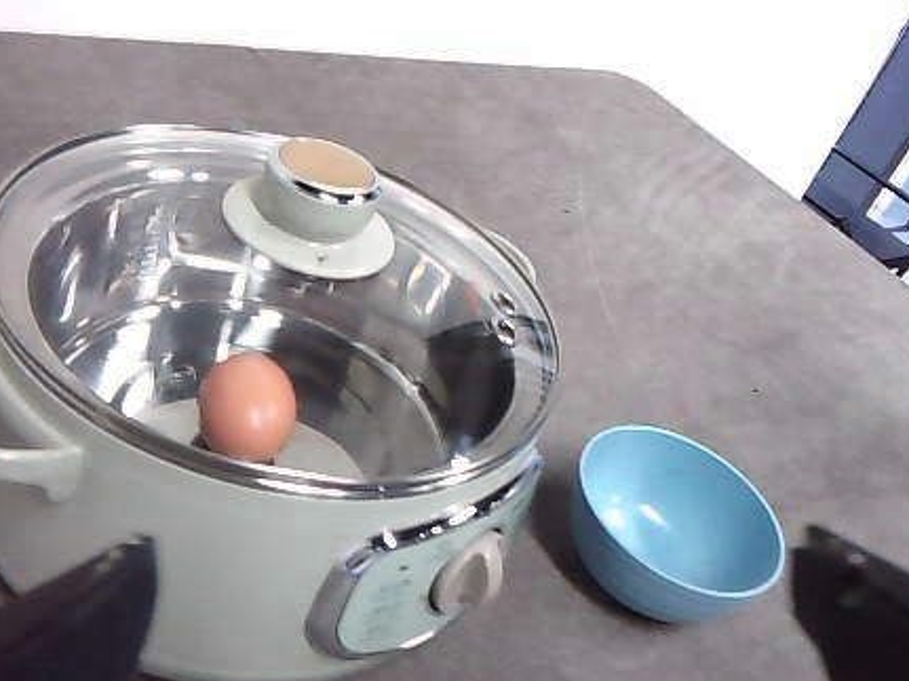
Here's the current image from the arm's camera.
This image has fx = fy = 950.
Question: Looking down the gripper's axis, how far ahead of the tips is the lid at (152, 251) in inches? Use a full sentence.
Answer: Along the gripper's pointing direction, the lid lies ahead of the fingertips by 12.6 in.

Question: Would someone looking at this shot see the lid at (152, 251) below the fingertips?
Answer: No.

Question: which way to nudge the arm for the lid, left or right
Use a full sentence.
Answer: From the hand's current position, the lid is to the left.

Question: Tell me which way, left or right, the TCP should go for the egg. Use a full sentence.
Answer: Relative to my fingers, the egg is on my left.

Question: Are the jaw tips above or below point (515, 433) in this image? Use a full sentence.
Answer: The jaw tips appear below point (515, 433) in the image.

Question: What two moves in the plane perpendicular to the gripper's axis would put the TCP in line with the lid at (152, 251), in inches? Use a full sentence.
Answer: The alignment correction needed for the lid at (152, 251) in the tool frame is 6.0 in left and 1.3 in down.

